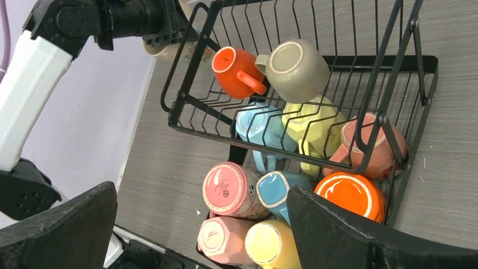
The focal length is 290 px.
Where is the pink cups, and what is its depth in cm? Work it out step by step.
Position in the image: (230, 189)
Edge pixels: (234, 217), (238, 165)
Span in pixels = √((238 - 234)² + (217 - 165)²) = 52 px
True span ≈ 8.3 cm
Distance from the camera = focal length · true span / span in pixels = 290 · 8.3 / 52 = 46.3 cm
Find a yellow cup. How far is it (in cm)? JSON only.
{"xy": [271, 243], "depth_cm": 40.5}
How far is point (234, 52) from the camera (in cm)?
36.8
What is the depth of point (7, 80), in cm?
36.6
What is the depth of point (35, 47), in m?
0.362
